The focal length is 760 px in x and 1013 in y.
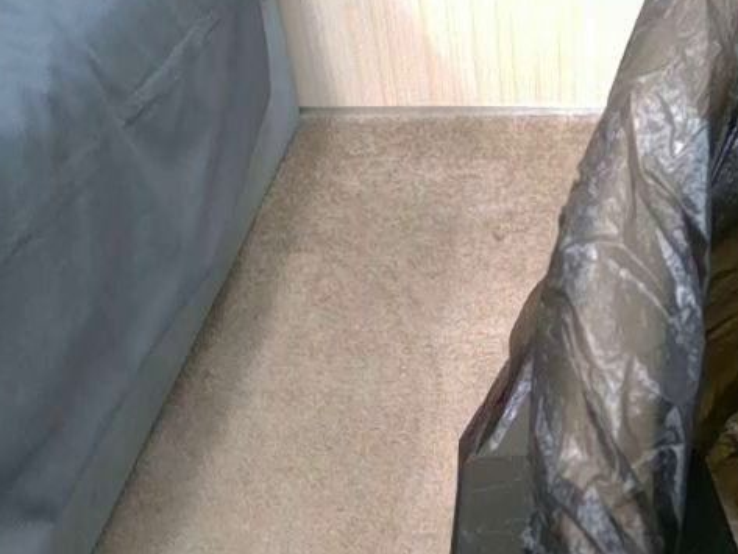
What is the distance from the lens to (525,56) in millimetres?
1028

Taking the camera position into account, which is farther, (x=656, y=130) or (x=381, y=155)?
(x=381, y=155)

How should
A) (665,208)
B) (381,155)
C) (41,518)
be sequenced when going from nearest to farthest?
(665,208)
(41,518)
(381,155)

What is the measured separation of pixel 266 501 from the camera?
71.8 centimetres

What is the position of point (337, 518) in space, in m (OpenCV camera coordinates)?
(-0.025, 0.163, 0.693)

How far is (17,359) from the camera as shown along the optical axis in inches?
21.17

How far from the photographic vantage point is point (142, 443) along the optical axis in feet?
2.583

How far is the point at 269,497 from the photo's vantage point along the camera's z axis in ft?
2.371

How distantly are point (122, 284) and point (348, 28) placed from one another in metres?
0.532

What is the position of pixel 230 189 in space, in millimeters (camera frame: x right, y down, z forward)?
(-132, -64, 815)

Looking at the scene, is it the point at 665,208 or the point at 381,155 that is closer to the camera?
the point at 665,208

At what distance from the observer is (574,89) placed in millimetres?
1032

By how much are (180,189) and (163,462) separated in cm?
19.9

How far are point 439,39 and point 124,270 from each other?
21.53 inches

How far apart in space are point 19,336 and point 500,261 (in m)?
0.499

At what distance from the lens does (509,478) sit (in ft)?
0.417

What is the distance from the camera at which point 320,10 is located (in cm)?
107.0

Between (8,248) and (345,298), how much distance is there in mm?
395

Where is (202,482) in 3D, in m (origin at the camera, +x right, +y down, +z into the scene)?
(-0.151, 0.146, 0.746)

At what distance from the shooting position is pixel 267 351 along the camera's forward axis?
0.848 m

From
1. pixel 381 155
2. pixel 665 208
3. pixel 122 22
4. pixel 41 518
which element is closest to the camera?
pixel 665 208

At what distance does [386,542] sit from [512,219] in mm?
373

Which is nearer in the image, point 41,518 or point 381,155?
point 41,518
